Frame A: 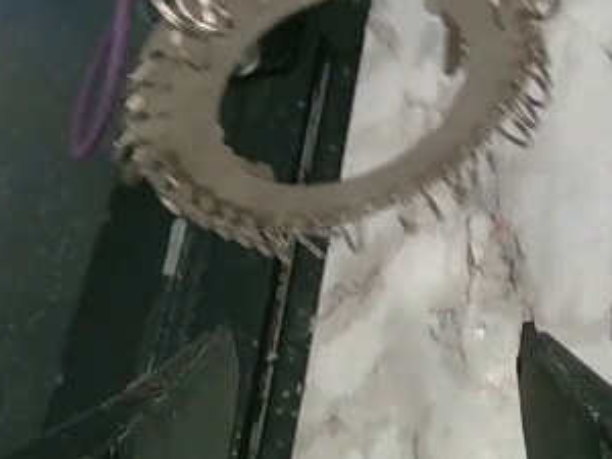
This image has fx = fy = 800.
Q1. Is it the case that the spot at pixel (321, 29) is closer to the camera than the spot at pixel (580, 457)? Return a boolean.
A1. False

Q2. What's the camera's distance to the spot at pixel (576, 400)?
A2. 0.104 meters

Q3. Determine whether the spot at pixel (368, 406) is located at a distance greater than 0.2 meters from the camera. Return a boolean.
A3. True

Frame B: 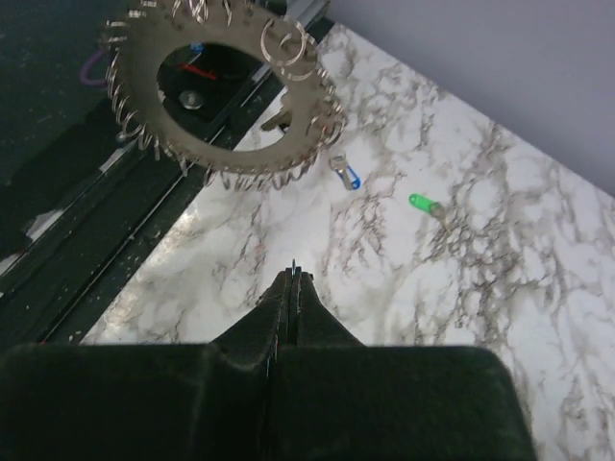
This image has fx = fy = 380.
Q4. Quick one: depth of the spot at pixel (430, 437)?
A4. 0.029 meters

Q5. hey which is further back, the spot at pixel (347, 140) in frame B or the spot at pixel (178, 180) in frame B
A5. The spot at pixel (347, 140) in frame B

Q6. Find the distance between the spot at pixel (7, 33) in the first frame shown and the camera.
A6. 0.648 meters

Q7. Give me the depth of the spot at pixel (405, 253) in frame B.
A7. 0.489 meters

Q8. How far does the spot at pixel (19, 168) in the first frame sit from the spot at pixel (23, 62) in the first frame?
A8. 0.101 meters

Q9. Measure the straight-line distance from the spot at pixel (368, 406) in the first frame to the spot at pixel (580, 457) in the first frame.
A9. 0.282 meters

